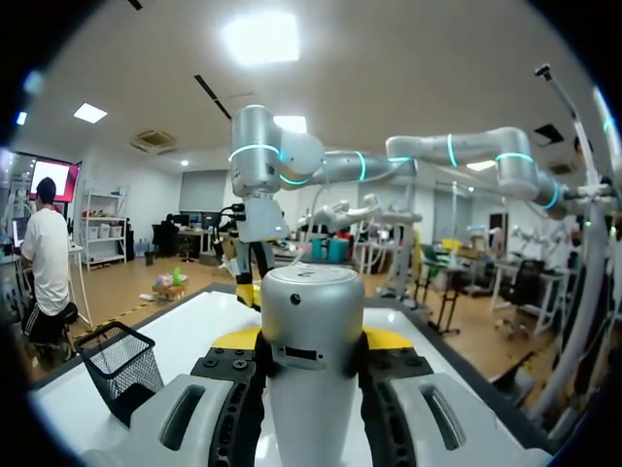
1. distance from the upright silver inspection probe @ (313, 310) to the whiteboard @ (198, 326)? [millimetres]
402mm.
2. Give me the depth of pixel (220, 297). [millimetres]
550mm.
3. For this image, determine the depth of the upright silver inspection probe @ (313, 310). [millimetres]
77mm.
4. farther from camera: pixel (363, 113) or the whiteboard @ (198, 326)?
Pixel (363, 113).
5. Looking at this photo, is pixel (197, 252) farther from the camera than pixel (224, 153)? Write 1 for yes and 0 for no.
1
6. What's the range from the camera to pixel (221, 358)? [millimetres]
69mm.
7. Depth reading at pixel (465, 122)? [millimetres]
1907mm.
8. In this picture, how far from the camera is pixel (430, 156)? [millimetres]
528mm.
